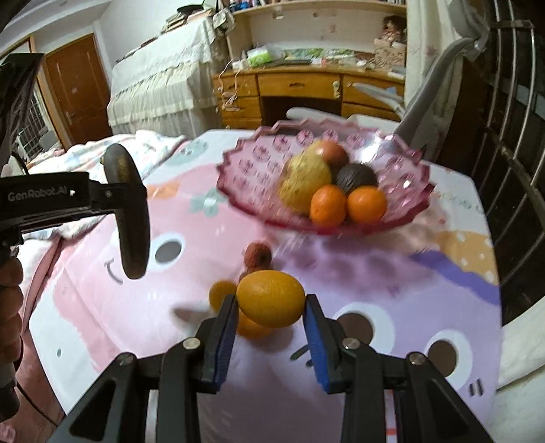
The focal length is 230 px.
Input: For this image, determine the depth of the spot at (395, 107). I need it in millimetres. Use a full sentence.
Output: Seen from the camera, the spot at (395, 107) lies at a depth of 793 mm.
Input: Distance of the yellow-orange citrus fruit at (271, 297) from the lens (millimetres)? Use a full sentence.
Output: In camera coordinates, the yellow-orange citrus fruit at (271, 297) has a depth of 105 mm.
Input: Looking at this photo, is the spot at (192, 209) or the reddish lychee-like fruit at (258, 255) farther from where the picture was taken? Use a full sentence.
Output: Looking at the spot at (192, 209) and the reddish lychee-like fruit at (258, 255), the one further back is the spot at (192, 209).
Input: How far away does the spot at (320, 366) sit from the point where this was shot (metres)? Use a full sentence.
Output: The spot at (320, 366) appears at a camera distance of 0.068 m.
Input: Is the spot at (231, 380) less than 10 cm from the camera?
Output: no
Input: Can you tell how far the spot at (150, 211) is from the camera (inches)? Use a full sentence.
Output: Looking through the camera, the spot at (150, 211) is about 14.1 in away.
